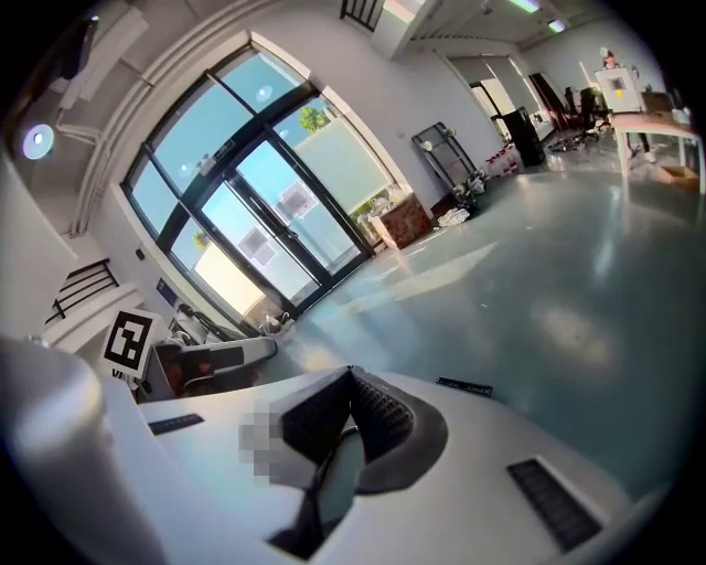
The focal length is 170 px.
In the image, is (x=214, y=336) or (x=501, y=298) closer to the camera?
(x=501, y=298)

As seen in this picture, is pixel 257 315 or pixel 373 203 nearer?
pixel 373 203

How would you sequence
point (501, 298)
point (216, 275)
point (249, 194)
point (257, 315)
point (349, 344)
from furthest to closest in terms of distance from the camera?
1. point (257, 315)
2. point (216, 275)
3. point (249, 194)
4. point (349, 344)
5. point (501, 298)

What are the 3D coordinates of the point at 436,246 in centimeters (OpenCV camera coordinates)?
(84.3, -41.6, 154.5)

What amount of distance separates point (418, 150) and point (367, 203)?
1012 mm

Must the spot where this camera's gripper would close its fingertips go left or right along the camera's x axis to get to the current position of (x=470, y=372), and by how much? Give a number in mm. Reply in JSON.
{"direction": "right", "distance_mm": 538}

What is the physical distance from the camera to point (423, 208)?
6.217 feet

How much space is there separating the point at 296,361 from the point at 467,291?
1722 mm

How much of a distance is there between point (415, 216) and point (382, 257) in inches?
27.05

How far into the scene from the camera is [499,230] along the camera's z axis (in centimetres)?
107.0

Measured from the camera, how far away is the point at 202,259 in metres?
2.094

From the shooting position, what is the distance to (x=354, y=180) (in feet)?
6.822

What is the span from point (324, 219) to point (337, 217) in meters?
0.171

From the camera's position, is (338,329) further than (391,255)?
No

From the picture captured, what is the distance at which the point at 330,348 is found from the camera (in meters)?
1.477

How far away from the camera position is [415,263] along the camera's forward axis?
158.9cm

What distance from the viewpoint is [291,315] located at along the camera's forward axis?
264.9 cm

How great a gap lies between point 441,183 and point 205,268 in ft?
12.439

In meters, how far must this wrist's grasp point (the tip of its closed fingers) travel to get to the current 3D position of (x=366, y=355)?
1.108

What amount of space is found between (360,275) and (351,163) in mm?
1572

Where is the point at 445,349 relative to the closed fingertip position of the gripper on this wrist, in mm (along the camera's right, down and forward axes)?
(494, 270, 674)

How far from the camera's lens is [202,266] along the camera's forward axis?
2131 mm

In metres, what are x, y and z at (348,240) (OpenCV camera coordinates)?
(-0.066, -0.704, 2.384)

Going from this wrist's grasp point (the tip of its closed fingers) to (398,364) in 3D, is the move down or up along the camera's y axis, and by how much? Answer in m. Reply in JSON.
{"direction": "down", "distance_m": 0.397}

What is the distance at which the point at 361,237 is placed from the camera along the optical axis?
7.698 ft

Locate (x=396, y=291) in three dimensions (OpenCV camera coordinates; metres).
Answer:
(0.393, 0.036, 1.454)

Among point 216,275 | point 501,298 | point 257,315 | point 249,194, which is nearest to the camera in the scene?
point 501,298
